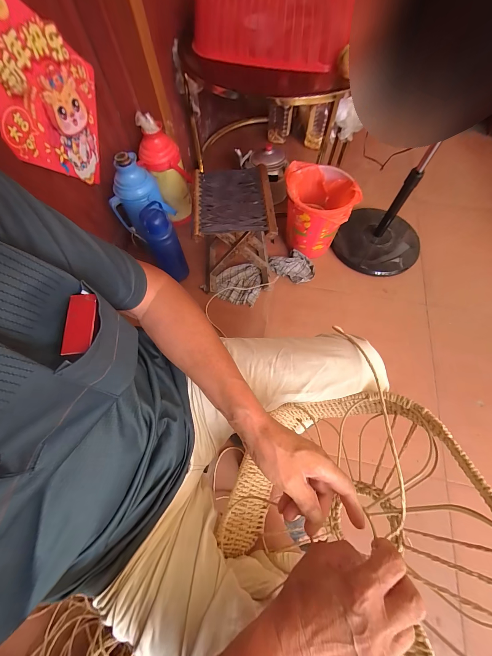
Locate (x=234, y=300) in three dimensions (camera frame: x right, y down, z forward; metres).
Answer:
(-0.046, -0.110, 0.992)

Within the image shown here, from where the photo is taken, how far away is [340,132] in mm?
888

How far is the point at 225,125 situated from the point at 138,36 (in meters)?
0.883

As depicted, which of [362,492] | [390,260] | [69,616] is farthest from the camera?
[390,260]

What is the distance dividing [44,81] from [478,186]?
66.90 inches

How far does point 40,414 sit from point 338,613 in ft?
1.036

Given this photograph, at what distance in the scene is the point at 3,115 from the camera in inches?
21.78

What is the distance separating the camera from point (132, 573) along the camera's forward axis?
324mm

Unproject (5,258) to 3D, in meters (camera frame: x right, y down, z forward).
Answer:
(-0.167, -0.049, 0.174)

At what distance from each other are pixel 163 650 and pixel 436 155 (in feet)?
5.898

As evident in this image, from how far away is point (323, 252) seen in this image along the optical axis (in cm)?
105.0

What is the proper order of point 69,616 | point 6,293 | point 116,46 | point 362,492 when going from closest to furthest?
point 6,293 < point 362,492 < point 69,616 < point 116,46

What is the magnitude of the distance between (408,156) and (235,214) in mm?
922

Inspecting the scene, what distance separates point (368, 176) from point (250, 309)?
108.3 cm

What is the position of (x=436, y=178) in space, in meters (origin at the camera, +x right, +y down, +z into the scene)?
(0.915, -0.717, 1.202)

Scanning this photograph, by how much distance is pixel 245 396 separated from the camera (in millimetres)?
316

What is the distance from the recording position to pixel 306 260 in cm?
104.6

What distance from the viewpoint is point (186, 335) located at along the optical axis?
0.330 meters

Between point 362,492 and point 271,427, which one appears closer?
point 271,427

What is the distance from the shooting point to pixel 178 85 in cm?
92.7

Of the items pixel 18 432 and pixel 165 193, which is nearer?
pixel 18 432

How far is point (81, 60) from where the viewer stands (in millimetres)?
677

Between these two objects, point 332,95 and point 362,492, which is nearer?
point 362,492
